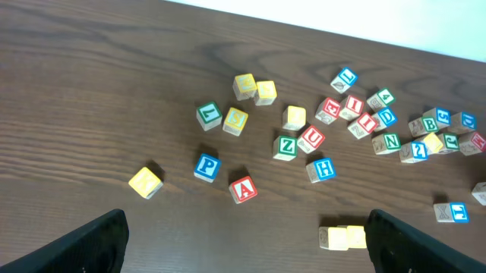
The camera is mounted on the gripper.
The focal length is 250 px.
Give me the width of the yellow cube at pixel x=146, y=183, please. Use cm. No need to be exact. Best guess: 3 cm.
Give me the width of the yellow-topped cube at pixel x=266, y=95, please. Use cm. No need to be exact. Best guess: 3 cm.
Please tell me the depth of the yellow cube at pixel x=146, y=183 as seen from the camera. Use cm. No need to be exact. About 33 cm.
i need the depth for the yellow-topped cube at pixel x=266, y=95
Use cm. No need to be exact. Its depth is about 40 cm.
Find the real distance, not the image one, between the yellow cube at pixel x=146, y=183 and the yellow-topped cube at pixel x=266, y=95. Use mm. That's roughly 223 mm.
